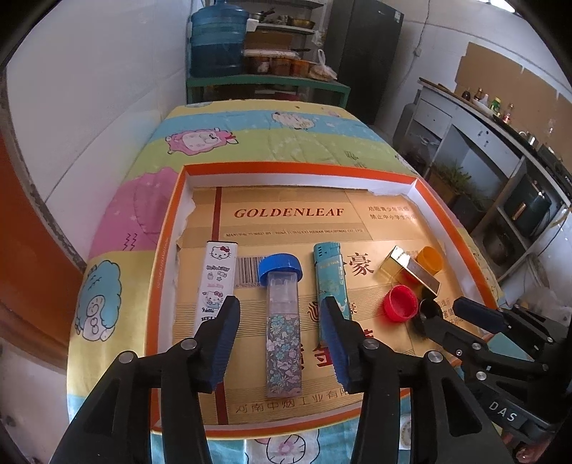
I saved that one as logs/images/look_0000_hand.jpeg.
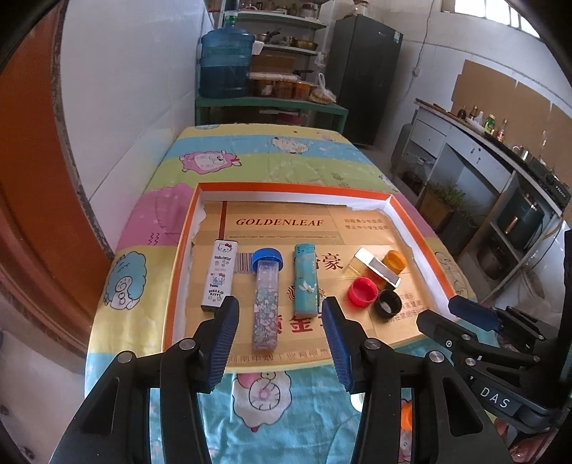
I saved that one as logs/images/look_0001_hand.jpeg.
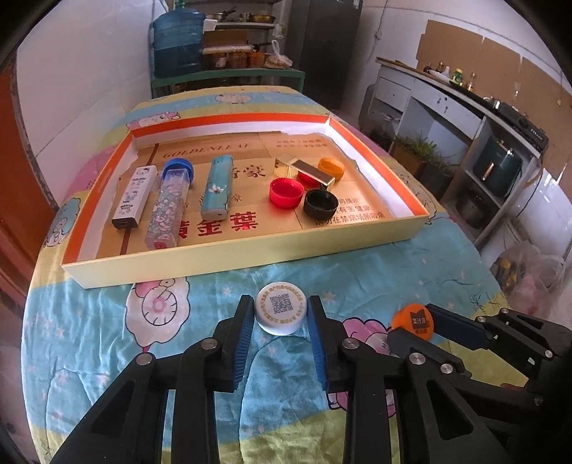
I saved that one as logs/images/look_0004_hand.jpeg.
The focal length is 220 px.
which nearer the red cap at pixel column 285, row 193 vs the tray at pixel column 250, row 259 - the tray
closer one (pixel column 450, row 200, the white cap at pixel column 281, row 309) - the white cap at pixel column 281, row 309
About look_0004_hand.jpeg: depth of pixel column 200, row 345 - 0.077 metres
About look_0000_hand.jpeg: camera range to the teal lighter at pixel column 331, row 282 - 0.158 metres
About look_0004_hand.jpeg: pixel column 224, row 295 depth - 0.136 metres
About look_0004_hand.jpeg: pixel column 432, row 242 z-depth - 0.194 metres
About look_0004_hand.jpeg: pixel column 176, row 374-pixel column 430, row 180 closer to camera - pixel column 176, row 374
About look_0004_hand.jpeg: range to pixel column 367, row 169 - 0.242 metres
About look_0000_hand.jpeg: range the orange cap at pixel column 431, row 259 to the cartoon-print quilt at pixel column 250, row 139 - 0.307 metres
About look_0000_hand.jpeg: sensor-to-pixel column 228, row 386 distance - 0.115 metres
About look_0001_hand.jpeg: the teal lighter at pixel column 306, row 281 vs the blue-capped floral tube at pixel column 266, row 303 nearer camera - the blue-capped floral tube
